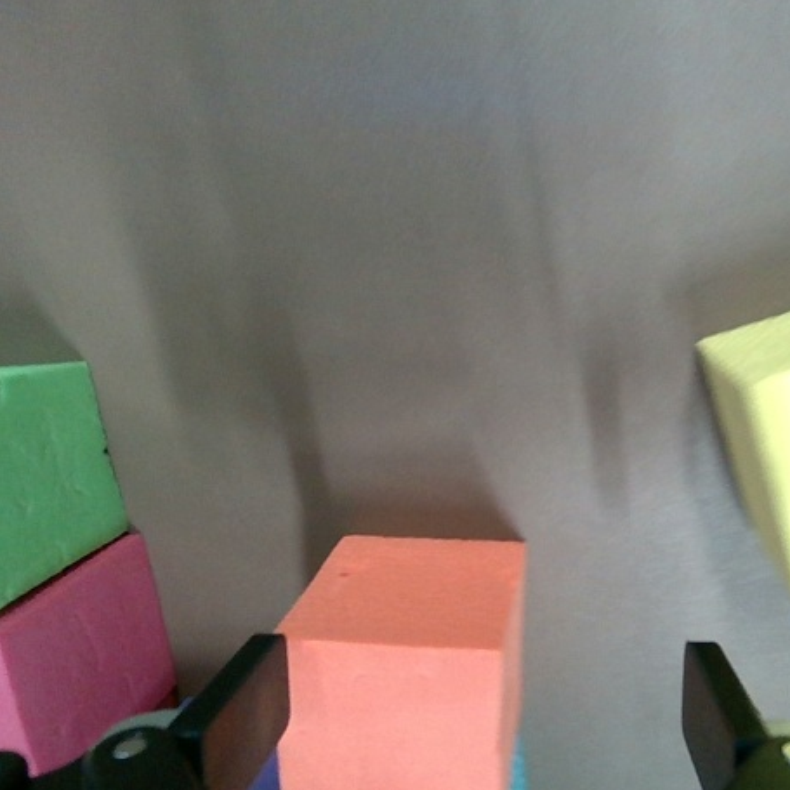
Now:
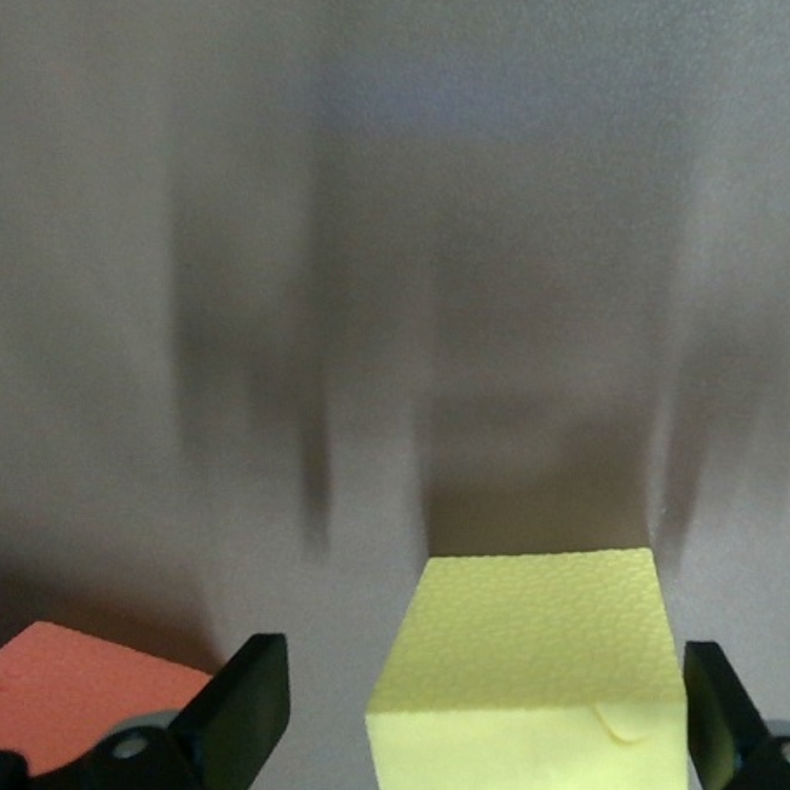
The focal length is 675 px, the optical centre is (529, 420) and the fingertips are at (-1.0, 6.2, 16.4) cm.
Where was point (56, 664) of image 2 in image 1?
[378, 556]
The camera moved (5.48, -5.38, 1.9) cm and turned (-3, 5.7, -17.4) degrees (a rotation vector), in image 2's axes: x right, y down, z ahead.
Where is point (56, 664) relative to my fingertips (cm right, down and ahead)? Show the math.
Match in image 1: (378, 556)
Lens distortion: small
Without the rotation = (378, 556) rotated by (3, -5.7, 17.4) degrees = (278, 461)
Disparity in x = 278 - 56 = 222 px
Pixels from centre = 278 - 529 = -251 px
Depth = (focal length × move right - pixels from centre × move ahead) / disparity = (675 × 5.48 - (-251) × 1.9) / 222 = (3699 - (-476.9)) / 222 = 4175.9 / 222 = 18.8 cm
Right of the camera ≈ -13.3 cm
Down from the camera ≈ 6.9 cm
Offset = (right, down, depth) - fingertips = (-13.3, 6.9, 18.8) - (-1.0, 6.2, 16.4) = (-12.3, 0.7, 2.4) cm
If I closed now, would that point be between the fingertips? no
